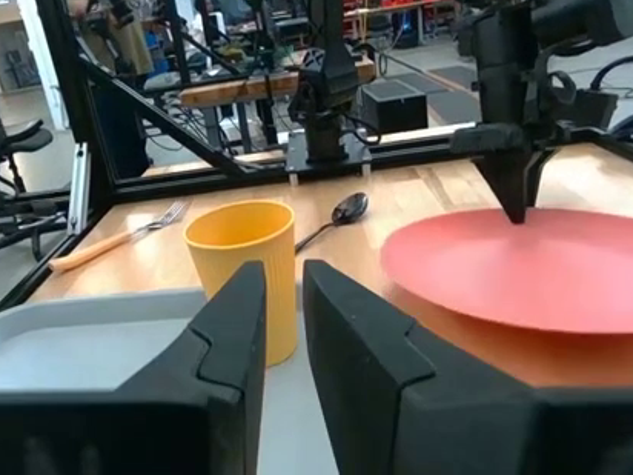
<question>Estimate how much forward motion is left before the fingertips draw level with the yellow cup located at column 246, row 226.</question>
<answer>I'd say 27.7 cm.</answer>
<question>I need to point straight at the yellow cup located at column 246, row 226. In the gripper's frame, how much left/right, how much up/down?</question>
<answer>Move 0.9 cm left and 11.0 cm down.</answer>
